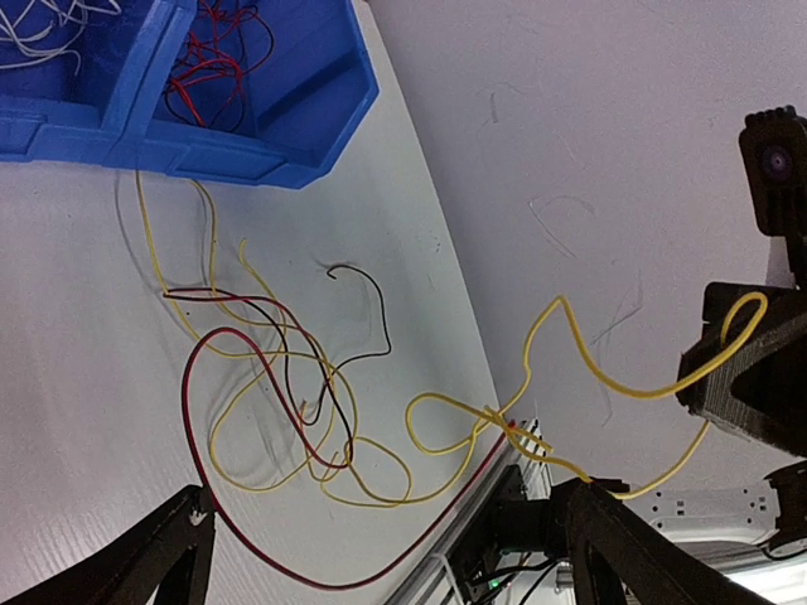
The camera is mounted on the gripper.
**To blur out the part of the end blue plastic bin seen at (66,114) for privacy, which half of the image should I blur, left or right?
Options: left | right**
left

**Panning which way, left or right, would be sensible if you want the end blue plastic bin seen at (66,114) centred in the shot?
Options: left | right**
left

